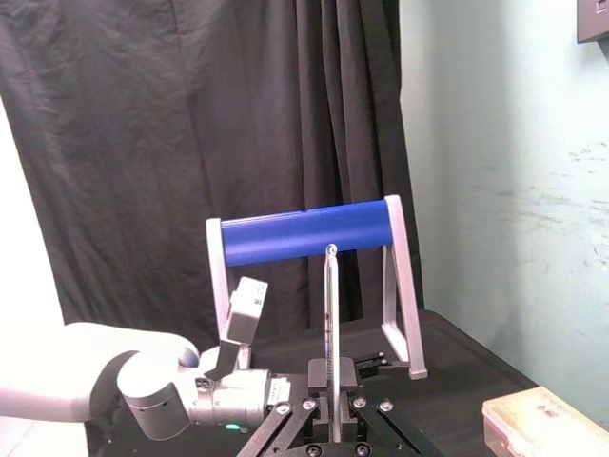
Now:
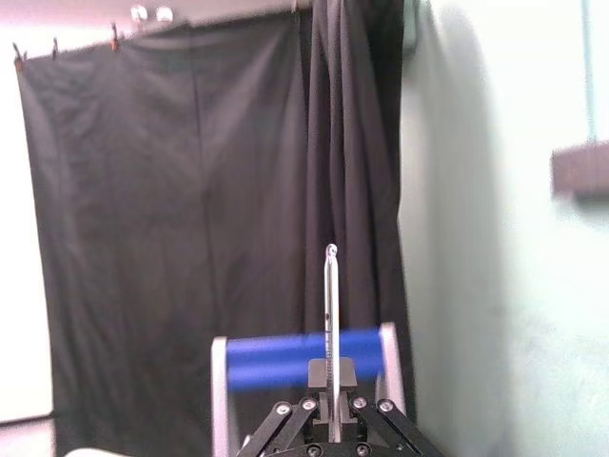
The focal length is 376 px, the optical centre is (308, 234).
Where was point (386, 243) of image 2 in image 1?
[388, 126]
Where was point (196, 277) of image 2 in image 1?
[191, 189]
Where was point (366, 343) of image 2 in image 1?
[373, 210]
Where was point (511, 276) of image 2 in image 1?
[523, 152]
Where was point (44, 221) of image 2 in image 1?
[23, 143]
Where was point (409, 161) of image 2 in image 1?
[410, 47]
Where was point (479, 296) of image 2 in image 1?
[487, 181]
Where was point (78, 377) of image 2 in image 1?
[86, 298]
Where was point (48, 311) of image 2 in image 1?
[45, 236]
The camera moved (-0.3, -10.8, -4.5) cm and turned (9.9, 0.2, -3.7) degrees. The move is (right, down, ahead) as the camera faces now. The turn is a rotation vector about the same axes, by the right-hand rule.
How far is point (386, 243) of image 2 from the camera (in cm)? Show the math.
Match in image 1: (388, 126)
Lens distortion: small
Without the rotation = (388, 126) rotated by (-9.9, -0.2, 3.7) degrees = (389, 199)
Shift in y = 199 - 243 = -44 px
Pixels from centre = 199 - 234 = -35 px
Depth = (focal length · move down - pixels from centre · move ahead) / shift = (376 · (-10.8) - (-35) · (-4.5)) / (-44) = (-4060.8 - 157.5) / (-44) = -4218.3 / (-44) = 95.9 cm
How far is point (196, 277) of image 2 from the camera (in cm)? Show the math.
Match in image 1: (191, 189)
Lens distortion: small
Without the rotation = (191, 189) rotated by (-9.9, -0.2, 3.7) degrees = (191, 247)
Shift in y = 247 - 277 = -30 px
Pixels from centre = 247 - 234 = 13 px
Depth = (focal length · move down - pixels from centre · move ahead) / shift = (376 · (-10.8) - 13 · (-4.5)) / (-30) = (-4060.8 - (-58.5)) / (-30) = -4002.3 / (-30) = 133.4 cm
